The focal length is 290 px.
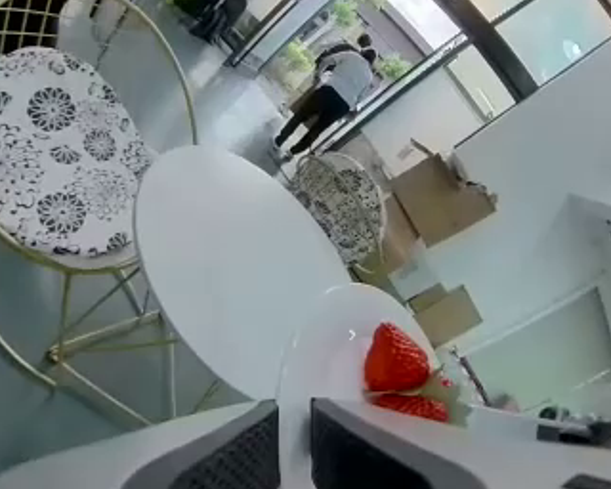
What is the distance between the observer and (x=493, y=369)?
3.50 m

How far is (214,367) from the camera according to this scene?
26.4cm

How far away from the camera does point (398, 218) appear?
271.9cm

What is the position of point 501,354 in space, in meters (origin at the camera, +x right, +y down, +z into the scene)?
(2.711, 1.478, 3.411)

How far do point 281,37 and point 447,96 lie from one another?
2.13 metres

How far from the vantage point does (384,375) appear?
0.13 meters

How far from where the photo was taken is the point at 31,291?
2.017ft

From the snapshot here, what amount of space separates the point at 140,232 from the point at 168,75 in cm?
258.5

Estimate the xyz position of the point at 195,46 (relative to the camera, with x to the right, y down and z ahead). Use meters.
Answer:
(-1.229, -2.286, 2.849)

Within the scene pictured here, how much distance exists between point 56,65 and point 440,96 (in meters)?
3.73

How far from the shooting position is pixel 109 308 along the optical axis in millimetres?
790

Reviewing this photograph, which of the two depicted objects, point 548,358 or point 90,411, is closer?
point 90,411

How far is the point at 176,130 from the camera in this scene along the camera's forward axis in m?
1.87

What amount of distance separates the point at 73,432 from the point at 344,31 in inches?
176.78

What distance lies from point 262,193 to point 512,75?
12.539ft

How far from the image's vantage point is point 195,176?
422 millimetres

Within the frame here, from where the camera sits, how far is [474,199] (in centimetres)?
254.5

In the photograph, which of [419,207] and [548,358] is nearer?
[419,207]

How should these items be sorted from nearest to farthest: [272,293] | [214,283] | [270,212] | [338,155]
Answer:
[214,283] < [272,293] < [270,212] < [338,155]

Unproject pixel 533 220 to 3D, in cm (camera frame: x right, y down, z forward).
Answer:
(264.0, -30.5, 288.3)

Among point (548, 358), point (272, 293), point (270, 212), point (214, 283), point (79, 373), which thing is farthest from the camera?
point (548, 358)

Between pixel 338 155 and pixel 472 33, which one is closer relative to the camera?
pixel 338 155

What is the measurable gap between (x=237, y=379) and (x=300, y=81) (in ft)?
14.30
